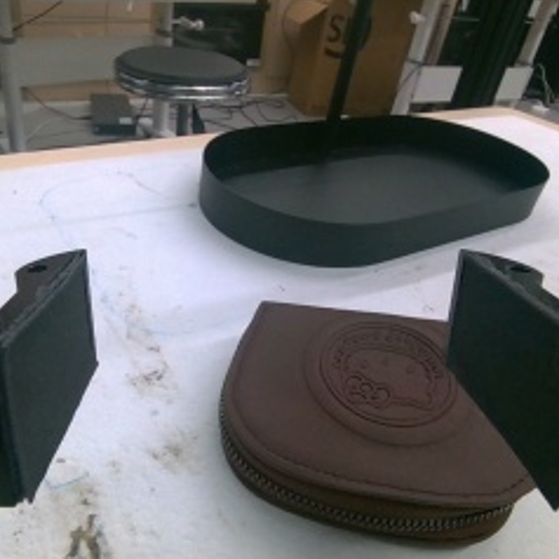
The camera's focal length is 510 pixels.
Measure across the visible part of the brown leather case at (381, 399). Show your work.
Physical size ≈ 8.0 cm
Edge pixels: (365, 530), (392, 316)
Size in pixels = √((392 - 365)² + (530 - 316)²) = 216 px
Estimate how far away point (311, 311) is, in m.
0.211
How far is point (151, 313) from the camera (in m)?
0.249
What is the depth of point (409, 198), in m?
0.398
